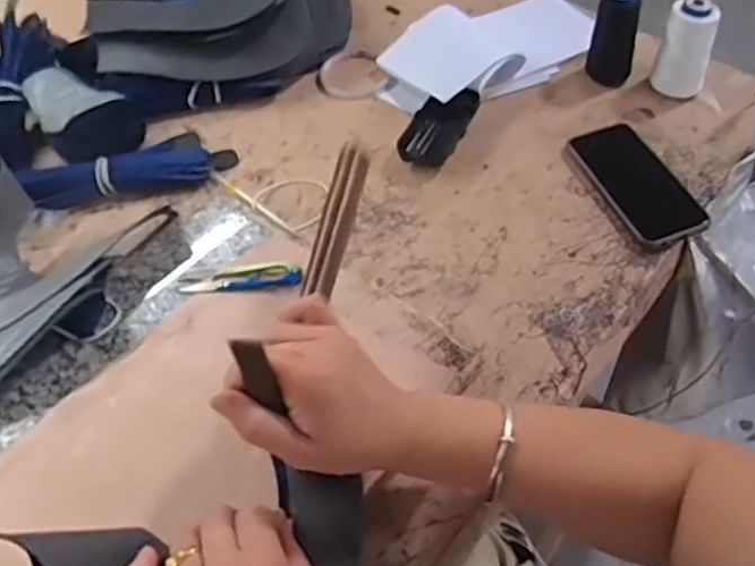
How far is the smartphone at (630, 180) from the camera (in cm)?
65.6
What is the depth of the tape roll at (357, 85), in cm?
76.9
